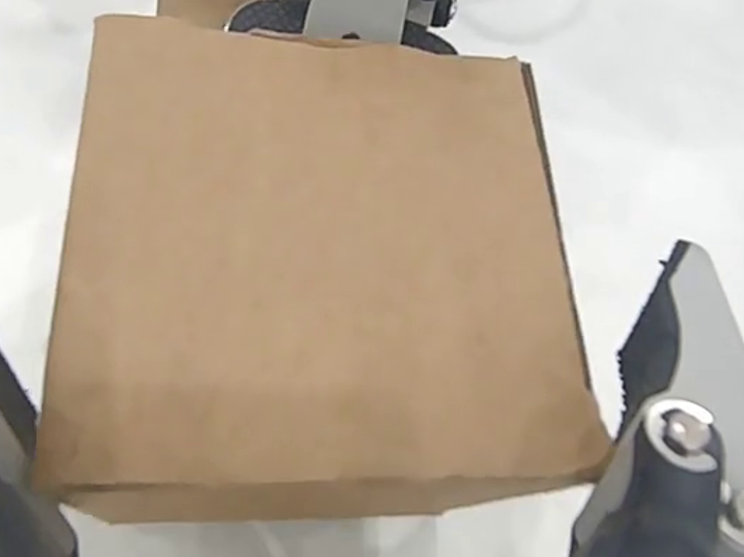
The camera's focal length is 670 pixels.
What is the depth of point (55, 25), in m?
0.220
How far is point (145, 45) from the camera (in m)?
0.118
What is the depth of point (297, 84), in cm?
11.8
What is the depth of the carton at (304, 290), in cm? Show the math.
Physical size ≈ 8.0 cm
Edges: (61, 259), (579, 326)
Apparent size = √((579 − 61)² + (326 − 259)²) = 522 px
Distance = focal length × physical size ÷ apparent size = 670 × 8.0 ÷ 522 = 10.3 cm
